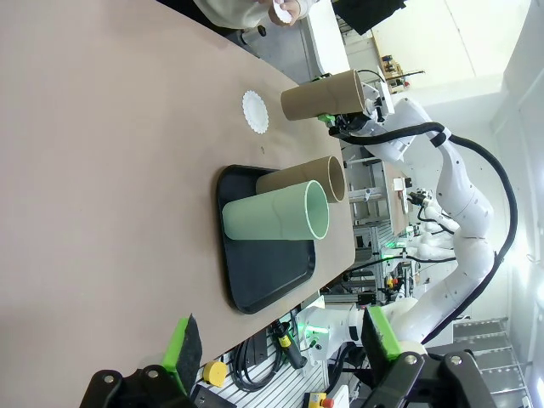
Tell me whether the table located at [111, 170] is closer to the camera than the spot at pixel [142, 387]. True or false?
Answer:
false
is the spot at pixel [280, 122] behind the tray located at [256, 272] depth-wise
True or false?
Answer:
true
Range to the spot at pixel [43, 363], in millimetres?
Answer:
Close to 221mm.
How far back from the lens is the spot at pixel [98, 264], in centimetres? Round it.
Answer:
31cm or so.
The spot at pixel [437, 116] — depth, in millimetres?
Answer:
3738mm from the camera.
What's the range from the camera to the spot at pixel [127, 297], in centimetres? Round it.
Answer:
It's roughly 33cm from the lens.
